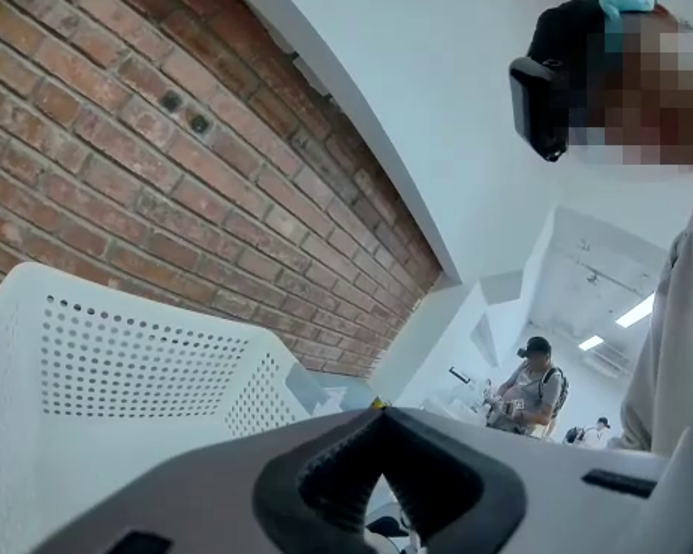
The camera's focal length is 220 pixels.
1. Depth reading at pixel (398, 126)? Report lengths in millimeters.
About 444mm
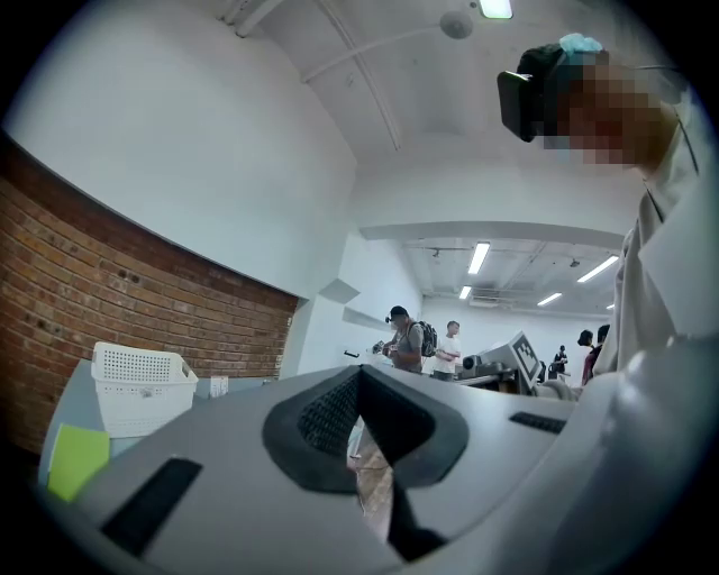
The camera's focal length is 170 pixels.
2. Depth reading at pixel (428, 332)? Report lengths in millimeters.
About 1831mm
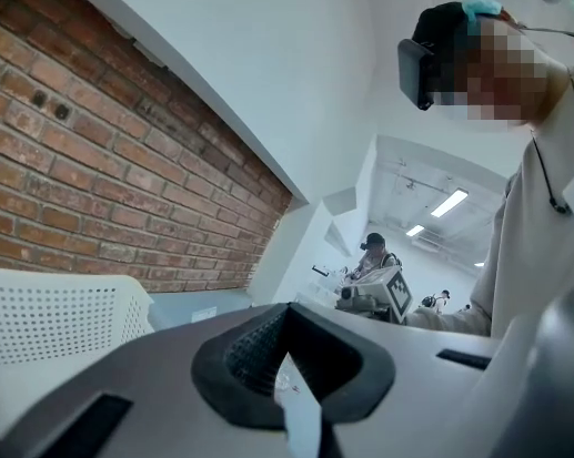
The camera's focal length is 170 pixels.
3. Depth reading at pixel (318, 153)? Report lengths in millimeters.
About 832mm
